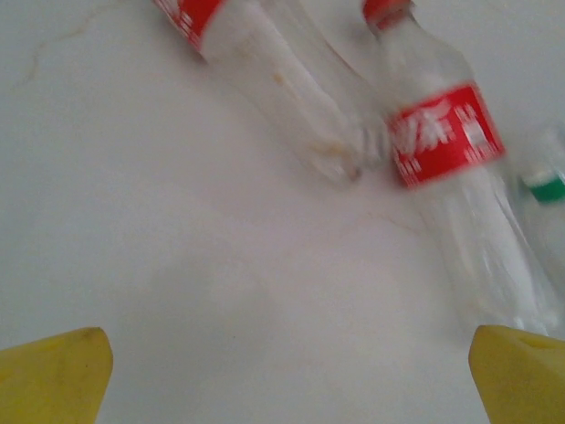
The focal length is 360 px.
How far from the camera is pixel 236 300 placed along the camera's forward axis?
209 mm

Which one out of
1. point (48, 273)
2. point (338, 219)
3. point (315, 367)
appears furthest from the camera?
point (338, 219)

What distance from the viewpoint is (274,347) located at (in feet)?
0.69

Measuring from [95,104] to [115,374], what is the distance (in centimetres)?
15.0

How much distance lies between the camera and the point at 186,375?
195 mm

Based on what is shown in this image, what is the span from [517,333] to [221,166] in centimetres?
17.5

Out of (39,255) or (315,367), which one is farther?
(315,367)

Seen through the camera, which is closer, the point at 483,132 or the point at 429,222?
the point at 483,132

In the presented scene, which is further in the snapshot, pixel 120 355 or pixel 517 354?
pixel 120 355

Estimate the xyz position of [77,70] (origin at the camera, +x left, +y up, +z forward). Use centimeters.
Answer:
(12.0, 8.3, 20.8)

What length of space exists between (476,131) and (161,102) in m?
0.18

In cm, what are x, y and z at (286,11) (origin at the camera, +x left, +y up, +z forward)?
(-0.2, 10.9, 19.3)

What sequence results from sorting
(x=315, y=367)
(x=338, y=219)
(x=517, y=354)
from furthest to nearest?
(x=338, y=219), (x=315, y=367), (x=517, y=354)

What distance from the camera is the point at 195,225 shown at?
0.21 meters

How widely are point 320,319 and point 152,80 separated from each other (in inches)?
7.04

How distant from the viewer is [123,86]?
0.701 feet

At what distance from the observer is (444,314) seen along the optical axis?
243 mm

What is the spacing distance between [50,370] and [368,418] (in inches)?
7.85

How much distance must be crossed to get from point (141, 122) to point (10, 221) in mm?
87

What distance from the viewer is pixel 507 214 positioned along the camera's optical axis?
0.665 feet

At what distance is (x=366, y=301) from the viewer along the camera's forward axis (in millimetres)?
230

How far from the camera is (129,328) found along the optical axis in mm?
192

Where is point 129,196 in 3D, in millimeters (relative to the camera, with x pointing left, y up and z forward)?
(87, 9, 204)
